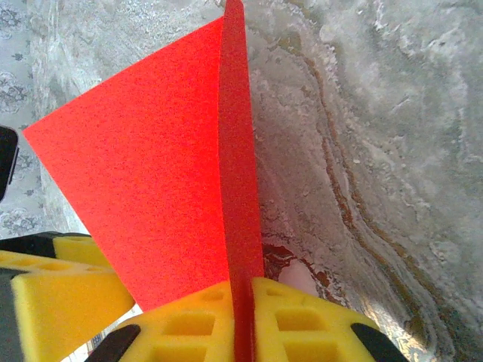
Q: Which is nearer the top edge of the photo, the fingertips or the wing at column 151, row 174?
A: the wing at column 151, row 174
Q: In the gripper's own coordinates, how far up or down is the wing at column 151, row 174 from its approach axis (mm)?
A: up 32 millimetres
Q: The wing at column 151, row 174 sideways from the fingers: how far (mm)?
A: left 32 millimetres
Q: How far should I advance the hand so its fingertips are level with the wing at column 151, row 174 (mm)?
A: 21 millimetres
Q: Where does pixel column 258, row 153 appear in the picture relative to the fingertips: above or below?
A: above
